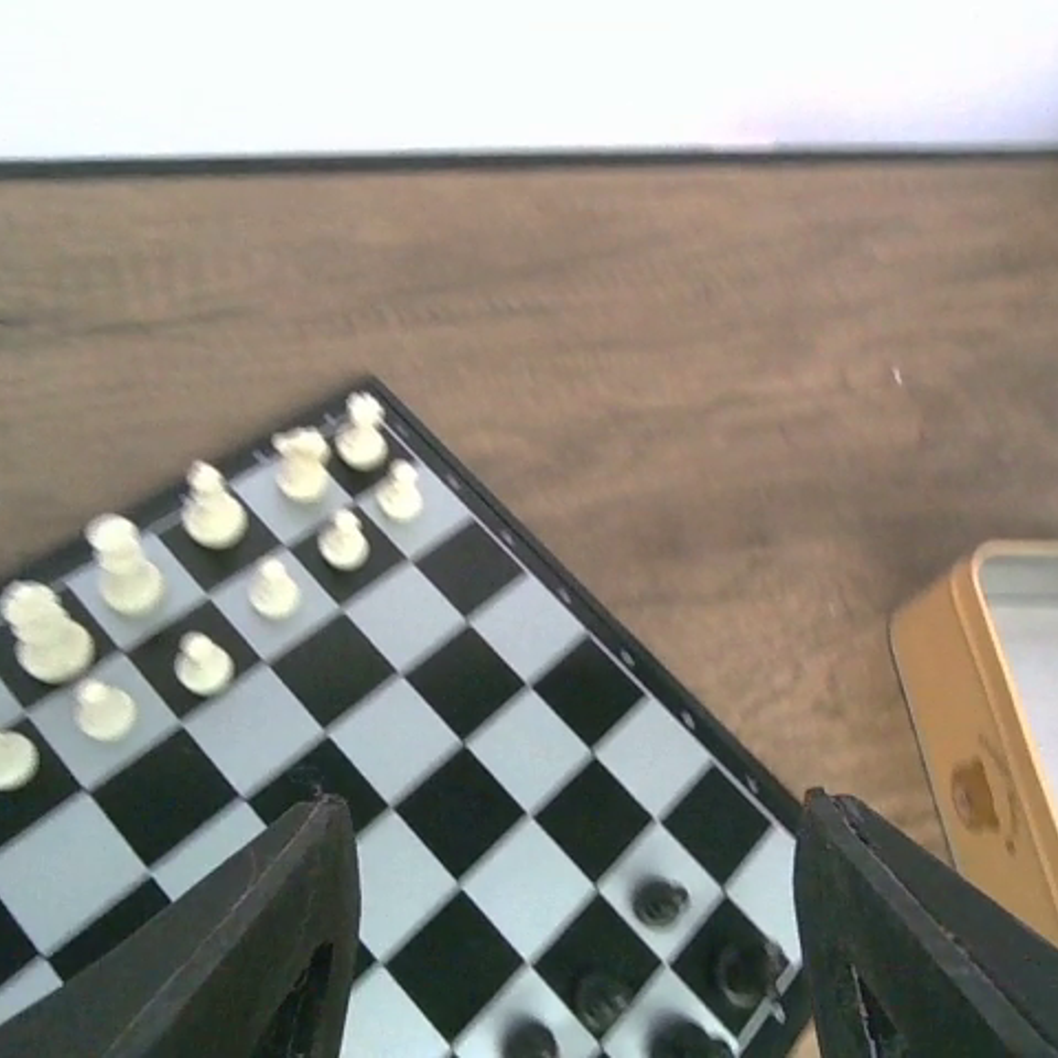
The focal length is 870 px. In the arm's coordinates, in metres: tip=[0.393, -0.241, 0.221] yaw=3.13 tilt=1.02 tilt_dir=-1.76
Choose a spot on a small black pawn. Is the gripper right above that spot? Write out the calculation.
Small black pawn: at (660, 902)
Spot straight below the gripper: (408, 992)
Gap right in the picture: about 0.078 m
Gap up in the picture: about 0.027 m
Picture right, in the arm's axes = (cos(yaw), sin(yaw)) = (cos(3.13), sin(3.13)) = (-1.000, 0.012)
Picture up, in the arm's axes = (-sin(yaw), cos(yaw)) = (-0.012, -1.000)
Move = gap right * picture right + gap up * picture up = 0.078 * (-1.000, 0.012) + 0.027 * (-0.012, -1.000) = (-0.078, -0.026) m
New position = tip + move = (0.393, -0.241) + (-0.078, -0.026) = (0.315, -0.267) m
Distance to move = sqrt((-0.078)^2 + (-0.026)^2) = 0.082 m
Lined up (within 0.02 m)? 0.082 >= 0.02, so no
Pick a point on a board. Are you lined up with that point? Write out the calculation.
Board: at (516, 759)
Spot straight below the gripper: (408, 992)
Gap right in the picture: about 0.030 m
Gap up in the picture: about 0.071 m
Picture right, in the arm's axes = (cos(yaw), sin(yaw)) = (cos(3.13), sin(3.13)) = (-1.000, 0.012)
Picture up, in the arm's axes = (-sin(yaw), cos(yaw)) = (-0.012, -1.000)
Move = gap right * picture right + gap up * picture up = 0.030 * (-1.000, 0.012) + 0.071 * (-0.012, -1.000) = (-0.031, -0.071) m
New position = tip + move = (0.393, -0.241) + (-0.031, -0.071) = (0.362, -0.312) m
Distance to move = sqrt((-0.031)^2 + (-0.071)^2) = 0.077 m
Lined up (within 0.02 m)? 0.077 >= 0.02, so no
